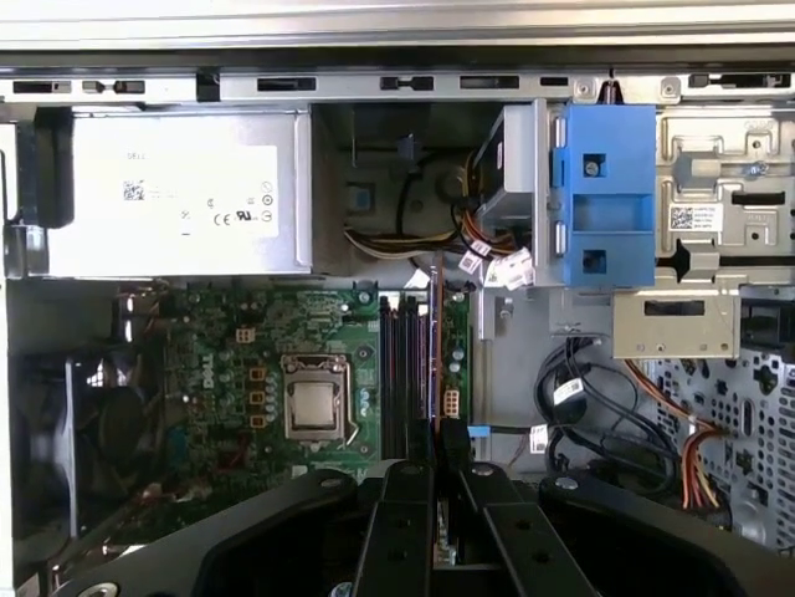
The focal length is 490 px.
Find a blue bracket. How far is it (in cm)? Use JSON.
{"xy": [603, 171], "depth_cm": 22.3}
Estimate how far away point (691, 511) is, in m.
0.250
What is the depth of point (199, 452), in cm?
38.6
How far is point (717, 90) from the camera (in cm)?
22.2
